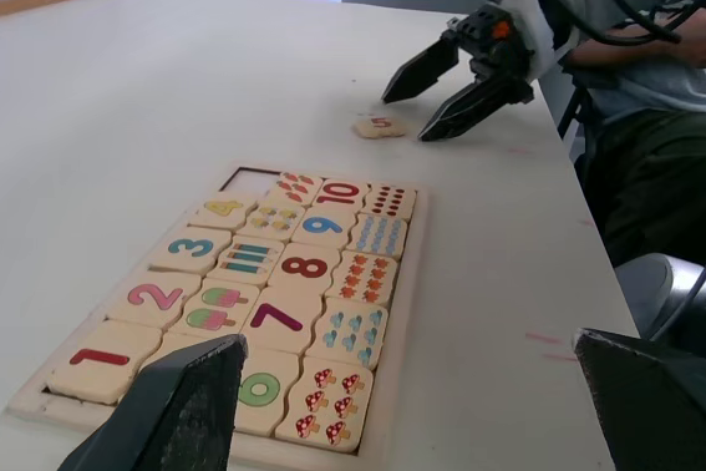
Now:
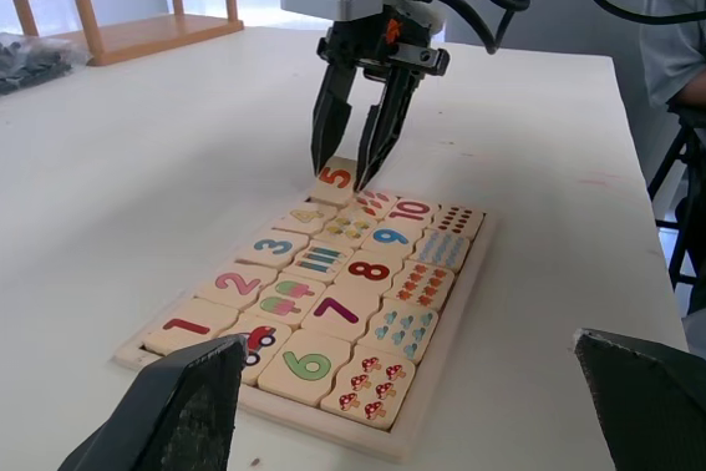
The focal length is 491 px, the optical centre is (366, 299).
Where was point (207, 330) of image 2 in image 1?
[126, 360]
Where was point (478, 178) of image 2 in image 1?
[403, 153]
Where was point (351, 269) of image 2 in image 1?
[285, 267]
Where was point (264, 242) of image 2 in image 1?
[180, 243]
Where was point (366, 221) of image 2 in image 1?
[293, 209]
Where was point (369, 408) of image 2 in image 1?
[330, 430]
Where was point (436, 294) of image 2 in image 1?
[381, 288]
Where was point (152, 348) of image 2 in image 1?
[59, 389]
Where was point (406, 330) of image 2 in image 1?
[357, 333]
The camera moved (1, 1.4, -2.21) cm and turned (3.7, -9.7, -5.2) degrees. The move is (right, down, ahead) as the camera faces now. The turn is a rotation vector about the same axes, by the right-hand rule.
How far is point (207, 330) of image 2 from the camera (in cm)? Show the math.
Match in image 1: (126, 360)
Lens distortion: small
With the camera's turn undone = (126, 360) rotated by (-3.7, 9.7, 5.2) degrees = (215, 370)
Shift in y = 370 - 330 = 40 px
Pixels from centre = 370 - 299 = 71 px
Depth = (focal length * move down - pixels from centre * move ahead) / shift = (491 * 1.4 - 71 * (-2.21)) / 40 = (687.4 - (-156.91)) / 40 = 844.31 / 40 = 21.1 cm
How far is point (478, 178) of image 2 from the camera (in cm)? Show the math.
Match in image 1: (403, 153)
Lens distortion: small
With the camera's turn undone = (403, 153) rotated by (-3.7, 9.7, 5.2) degrees = (499, 191)
Shift in x = 499 - 478 = 21 px
Pixels from centre = 499 - 366 = 133 px
Depth = (focal length * move right - pixels from centre * move ahead) / shift = (491 * 1 - 133 * (-2.21)) / 21 = (491 - (-293.93)) / 21 = 784.93 / 21 = 37.4 cm
